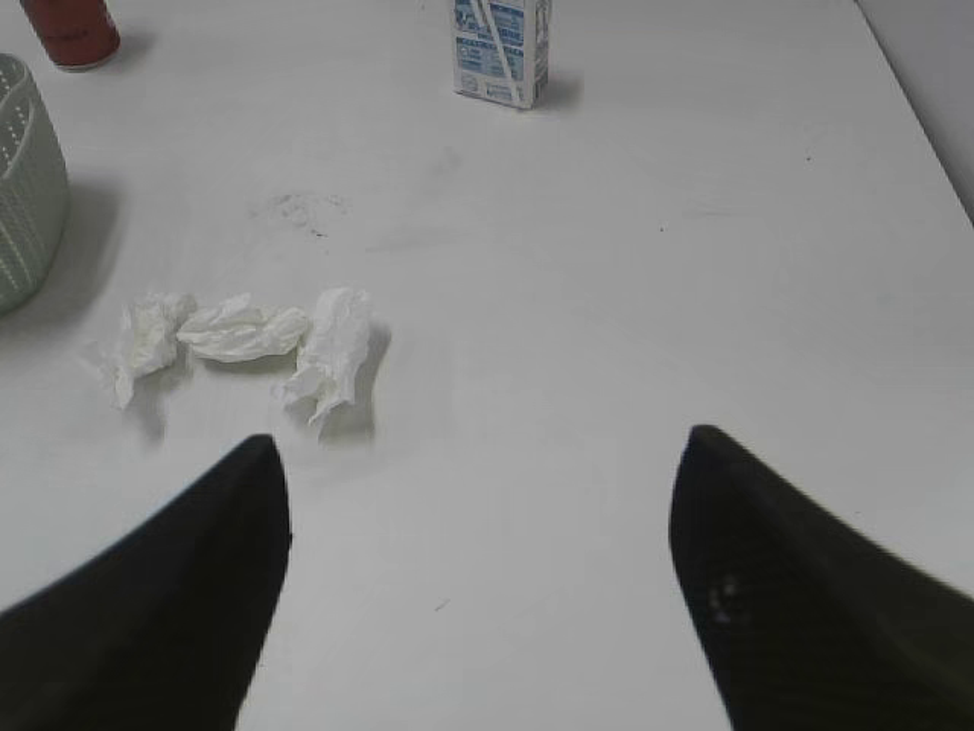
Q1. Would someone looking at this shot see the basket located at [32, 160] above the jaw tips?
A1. yes

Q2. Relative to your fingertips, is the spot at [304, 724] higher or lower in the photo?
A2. lower

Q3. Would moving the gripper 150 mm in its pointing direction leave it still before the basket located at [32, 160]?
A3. yes

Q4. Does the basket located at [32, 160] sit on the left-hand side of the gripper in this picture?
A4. yes

